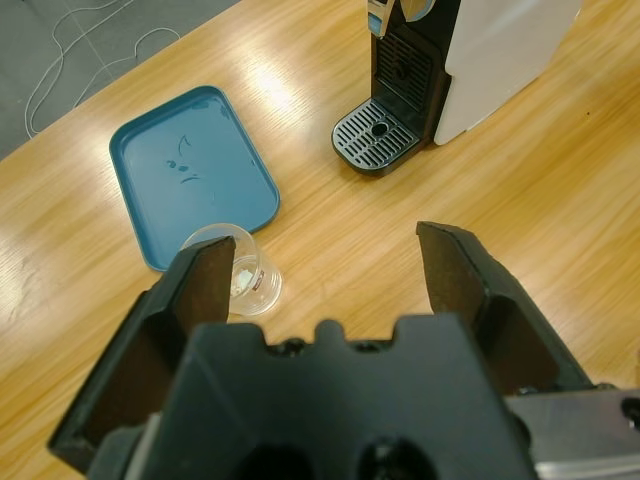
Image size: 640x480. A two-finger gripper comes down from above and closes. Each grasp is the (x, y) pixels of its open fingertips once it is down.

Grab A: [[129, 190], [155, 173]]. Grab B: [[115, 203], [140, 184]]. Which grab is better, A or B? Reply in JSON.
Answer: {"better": "B", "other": "too_narrow"}

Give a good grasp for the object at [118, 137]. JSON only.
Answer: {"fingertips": [[118, 197], [137, 187]]}

